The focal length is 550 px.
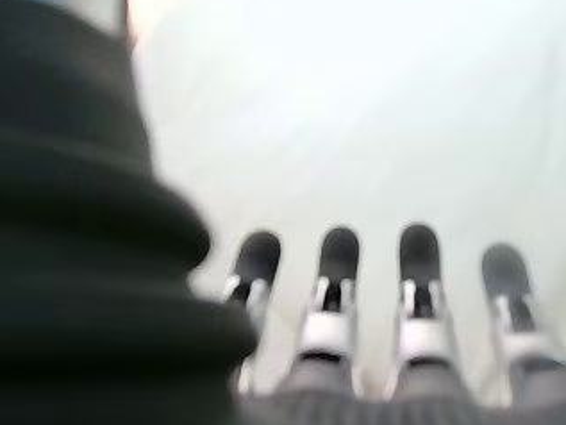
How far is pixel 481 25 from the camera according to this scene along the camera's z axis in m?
0.455

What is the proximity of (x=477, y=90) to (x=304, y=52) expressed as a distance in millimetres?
261

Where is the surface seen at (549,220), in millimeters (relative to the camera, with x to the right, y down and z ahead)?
(189, 5, 378)

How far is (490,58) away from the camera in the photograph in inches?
17.27

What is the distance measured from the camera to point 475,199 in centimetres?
41.3

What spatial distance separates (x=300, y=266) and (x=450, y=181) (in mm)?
157

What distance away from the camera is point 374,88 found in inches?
20.42

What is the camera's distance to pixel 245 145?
0.647 meters

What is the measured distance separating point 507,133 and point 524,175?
3.8 centimetres

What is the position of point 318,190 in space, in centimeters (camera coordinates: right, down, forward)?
(3.4, -2.3, 52.2)

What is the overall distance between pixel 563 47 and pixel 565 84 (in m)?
0.033

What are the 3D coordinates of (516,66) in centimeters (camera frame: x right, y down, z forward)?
(18.7, -11.8, 42.0)

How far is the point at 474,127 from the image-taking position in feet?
1.409

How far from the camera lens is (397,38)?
0.525 metres

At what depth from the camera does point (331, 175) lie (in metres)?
0.516

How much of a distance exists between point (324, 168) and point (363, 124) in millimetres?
57

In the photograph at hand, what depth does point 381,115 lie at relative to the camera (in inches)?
19.63
